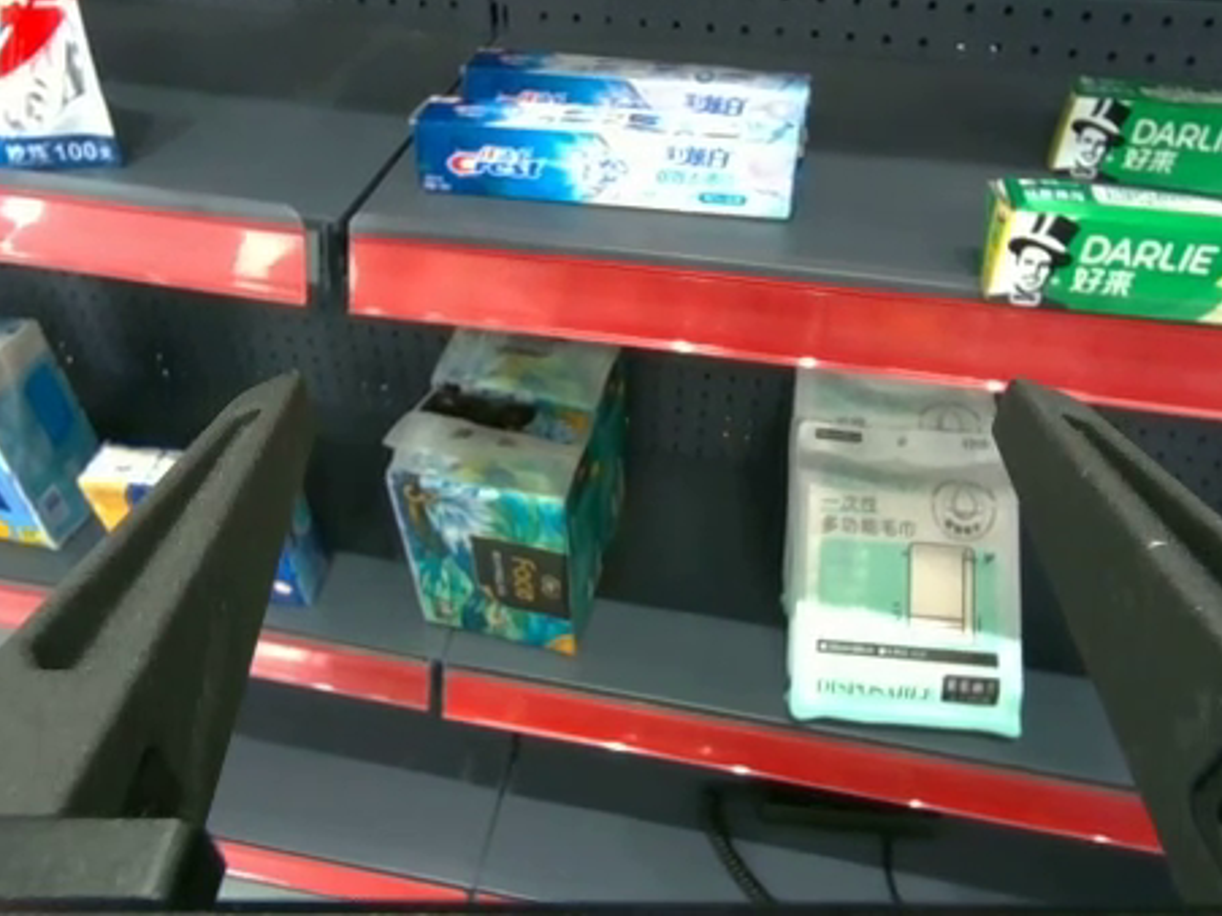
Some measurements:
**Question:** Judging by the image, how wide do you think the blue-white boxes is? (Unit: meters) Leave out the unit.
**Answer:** 0.047

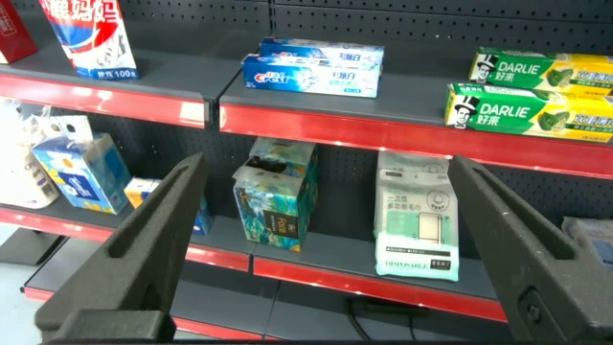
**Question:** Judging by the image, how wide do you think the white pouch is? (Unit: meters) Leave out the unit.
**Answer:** 0.173

